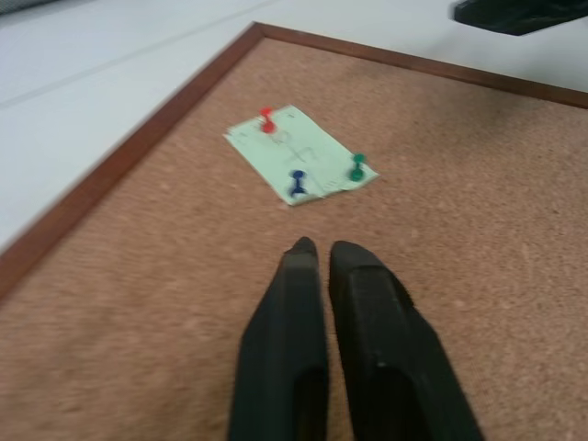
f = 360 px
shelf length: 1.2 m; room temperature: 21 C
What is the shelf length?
1.2 m
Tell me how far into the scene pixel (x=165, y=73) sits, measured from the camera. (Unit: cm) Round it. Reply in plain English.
About 26 centimeters from the camera.
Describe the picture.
A dark gripper is over a brown-framed corkboard where a pale green piece of paper is held by red, blue and green pushpins.
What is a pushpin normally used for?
Fastening paper to a board
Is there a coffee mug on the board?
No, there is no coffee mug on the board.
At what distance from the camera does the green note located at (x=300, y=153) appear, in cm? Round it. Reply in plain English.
Its depth is about 19 centimeters.
